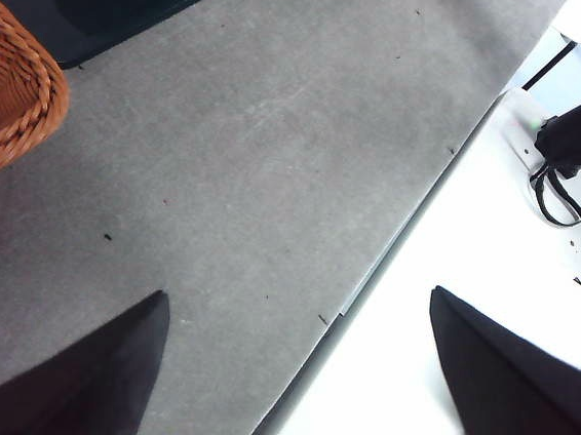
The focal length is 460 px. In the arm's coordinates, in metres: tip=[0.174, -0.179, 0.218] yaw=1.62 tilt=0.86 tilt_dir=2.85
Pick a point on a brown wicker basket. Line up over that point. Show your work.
Brown wicker basket: at (16, 86)
Spot straight below the gripper: (187, 363)
Offset right in the image ≈ -0.116 m
Offset up in the image ≈ 0.135 m
Image right, in the arm's axes = (cos(yaw), sin(yaw)) = (cos(1.62), sin(1.62)) = (-0.049, 0.999)
Image up, in the arm's axes = (-sin(yaw), cos(yaw)) = (-0.999, -0.049)
Move = offset right × image right + offset up × image up = -0.116 × (-0.049, 0.999) + 0.135 × (-0.999, -0.049) = (-0.129, -0.122) m
New position = tip + move = (0.174, -0.179) + (-0.129, -0.122) = (0.045, -0.301) m
Distance to move = √((-0.129)² + (-0.122)²) = 0.178 m
Lined up before moving (within 0.02 m)? 0.178 ≥ 0.02, so no
